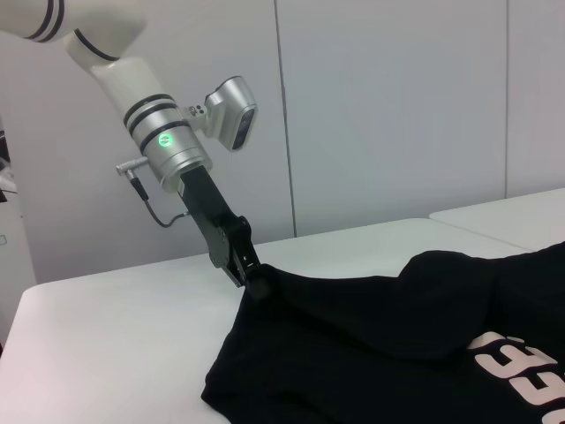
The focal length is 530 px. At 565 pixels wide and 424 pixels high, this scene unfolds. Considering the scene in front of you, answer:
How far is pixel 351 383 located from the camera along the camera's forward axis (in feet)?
1.256

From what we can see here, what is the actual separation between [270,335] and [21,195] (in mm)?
485

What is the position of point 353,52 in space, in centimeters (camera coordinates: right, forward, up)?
(10.4, 86.0, 25.7)

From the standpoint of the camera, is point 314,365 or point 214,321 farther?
point 214,321

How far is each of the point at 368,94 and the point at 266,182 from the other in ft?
0.732

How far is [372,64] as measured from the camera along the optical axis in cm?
87.2

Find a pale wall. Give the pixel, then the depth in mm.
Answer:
[397, 106], 901 mm

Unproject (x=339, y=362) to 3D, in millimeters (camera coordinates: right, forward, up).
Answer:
(39, 412, -115)

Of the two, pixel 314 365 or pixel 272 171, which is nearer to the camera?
pixel 314 365

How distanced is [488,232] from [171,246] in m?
0.474

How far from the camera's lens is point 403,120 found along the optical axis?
35.81 inches

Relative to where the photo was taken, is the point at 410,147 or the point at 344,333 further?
the point at 410,147

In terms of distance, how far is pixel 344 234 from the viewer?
81.2 centimetres

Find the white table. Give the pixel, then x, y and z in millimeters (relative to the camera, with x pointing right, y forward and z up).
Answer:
(115, 345), at (-159, 495, -122)

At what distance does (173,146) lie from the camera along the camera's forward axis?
1.711ft

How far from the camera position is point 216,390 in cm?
39.3

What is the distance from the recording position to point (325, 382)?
38.8 cm

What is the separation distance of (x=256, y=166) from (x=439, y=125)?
0.329 meters

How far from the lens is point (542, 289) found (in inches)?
19.55
